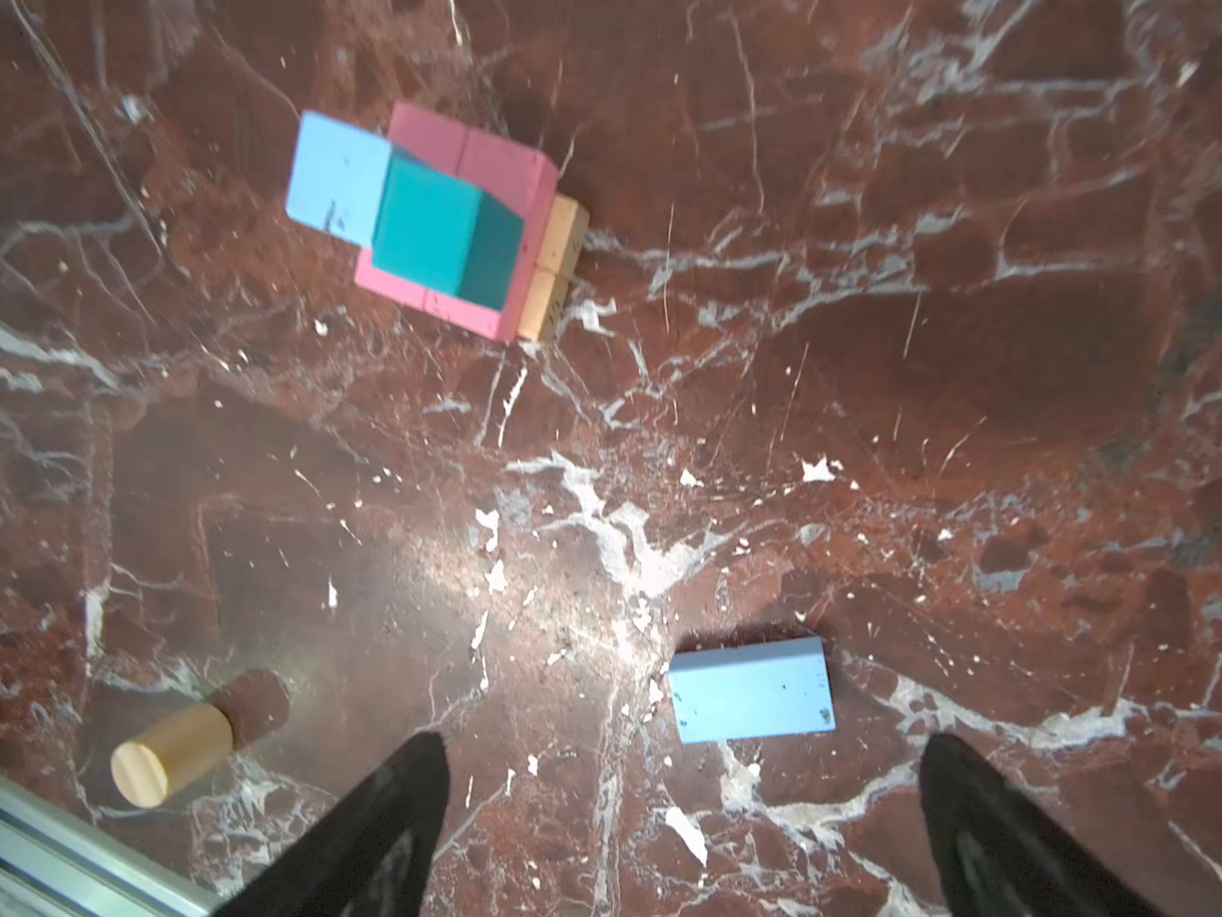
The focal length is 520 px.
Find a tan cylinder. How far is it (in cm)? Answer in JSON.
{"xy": [179, 750], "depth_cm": 23.7}
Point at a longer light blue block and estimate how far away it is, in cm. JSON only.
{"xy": [750, 692], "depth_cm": 19.8}
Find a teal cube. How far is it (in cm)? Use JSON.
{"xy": [449, 237], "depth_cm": 14.9}
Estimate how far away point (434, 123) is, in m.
0.178
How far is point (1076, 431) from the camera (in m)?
0.183
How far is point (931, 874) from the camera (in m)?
0.211
